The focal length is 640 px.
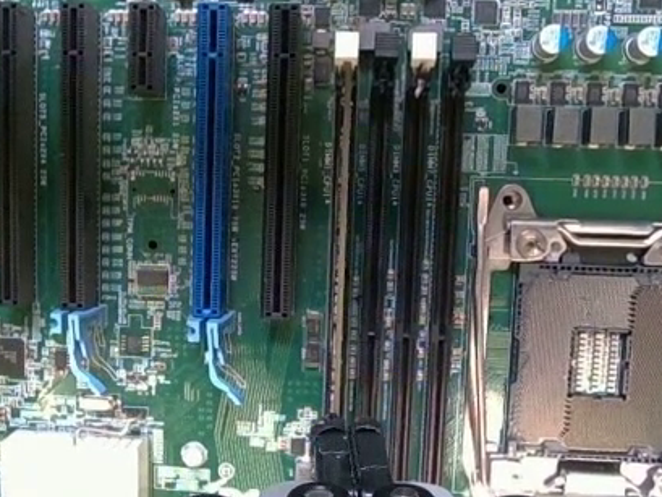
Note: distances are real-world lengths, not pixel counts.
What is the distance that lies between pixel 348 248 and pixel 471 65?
61 mm

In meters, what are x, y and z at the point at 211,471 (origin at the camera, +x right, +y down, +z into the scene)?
(-0.038, 0.071, 0.198)

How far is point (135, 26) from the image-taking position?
18.2 cm

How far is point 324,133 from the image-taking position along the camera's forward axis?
19.0cm

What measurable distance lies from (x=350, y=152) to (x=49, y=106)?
3.66 inches

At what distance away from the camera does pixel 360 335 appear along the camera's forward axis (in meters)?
0.192

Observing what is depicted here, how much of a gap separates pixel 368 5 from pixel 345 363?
0.347 ft

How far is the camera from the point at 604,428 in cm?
19.2

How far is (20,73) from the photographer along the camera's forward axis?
18.4 centimetres

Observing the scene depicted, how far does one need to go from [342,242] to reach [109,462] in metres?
0.098

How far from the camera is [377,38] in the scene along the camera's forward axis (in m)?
0.170

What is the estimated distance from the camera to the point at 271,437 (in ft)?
0.644

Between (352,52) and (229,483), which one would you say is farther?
(229,483)

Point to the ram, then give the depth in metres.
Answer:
(337, 222), 0.189 metres

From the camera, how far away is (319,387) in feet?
0.639

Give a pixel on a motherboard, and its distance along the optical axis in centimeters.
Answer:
(159, 191), 19.2 centimeters

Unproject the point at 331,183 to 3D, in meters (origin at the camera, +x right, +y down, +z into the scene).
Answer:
(0.000, -0.019, 0.189)
